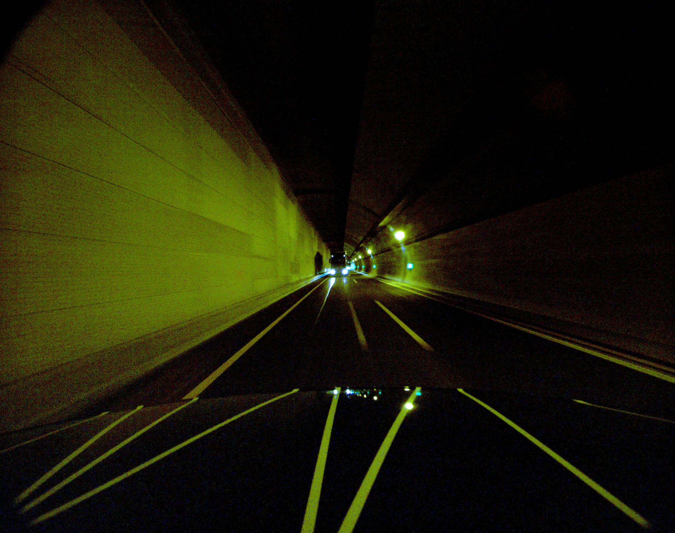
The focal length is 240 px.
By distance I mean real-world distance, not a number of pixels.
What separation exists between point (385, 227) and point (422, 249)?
5.74 metres

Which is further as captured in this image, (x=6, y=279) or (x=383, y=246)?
(x=383, y=246)

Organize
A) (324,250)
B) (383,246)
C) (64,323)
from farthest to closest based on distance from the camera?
(324,250)
(383,246)
(64,323)

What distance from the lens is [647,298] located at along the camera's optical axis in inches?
166

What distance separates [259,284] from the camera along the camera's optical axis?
1114 centimetres

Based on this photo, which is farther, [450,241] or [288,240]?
[288,240]

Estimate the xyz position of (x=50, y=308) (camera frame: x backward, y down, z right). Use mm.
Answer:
(-3143, 525, -3817)

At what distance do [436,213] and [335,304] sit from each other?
666cm

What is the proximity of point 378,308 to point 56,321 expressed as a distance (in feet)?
26.2

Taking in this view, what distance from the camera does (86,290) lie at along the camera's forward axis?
3596mm

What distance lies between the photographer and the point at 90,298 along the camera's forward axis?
3.65 m

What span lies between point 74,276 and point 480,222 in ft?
35.4

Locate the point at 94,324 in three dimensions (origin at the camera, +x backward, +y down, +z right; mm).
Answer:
(-3681, 859, -3796)

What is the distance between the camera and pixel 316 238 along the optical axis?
38.7 meters

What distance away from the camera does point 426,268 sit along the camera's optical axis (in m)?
15.2

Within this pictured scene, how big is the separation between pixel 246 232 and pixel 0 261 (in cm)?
734

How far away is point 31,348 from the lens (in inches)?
115

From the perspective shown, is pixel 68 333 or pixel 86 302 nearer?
pixel 68 333

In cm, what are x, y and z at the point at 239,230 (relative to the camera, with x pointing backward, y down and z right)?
(-922, -150, -387)

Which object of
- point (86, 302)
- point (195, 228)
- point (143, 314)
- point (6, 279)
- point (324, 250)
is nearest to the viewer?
point (6, 279)

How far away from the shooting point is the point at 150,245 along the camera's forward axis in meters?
4.86

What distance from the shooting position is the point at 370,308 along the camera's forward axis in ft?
29.7

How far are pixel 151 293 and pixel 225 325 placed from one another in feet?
6.08
